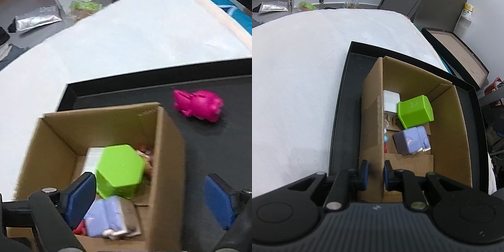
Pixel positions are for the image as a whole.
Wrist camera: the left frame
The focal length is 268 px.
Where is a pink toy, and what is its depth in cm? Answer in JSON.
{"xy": [199, 105], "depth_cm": 32.4}
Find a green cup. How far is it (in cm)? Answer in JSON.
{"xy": [119, 171], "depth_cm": 27.2}
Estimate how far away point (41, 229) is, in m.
0.067
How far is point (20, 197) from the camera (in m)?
0.255
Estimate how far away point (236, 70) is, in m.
0.361
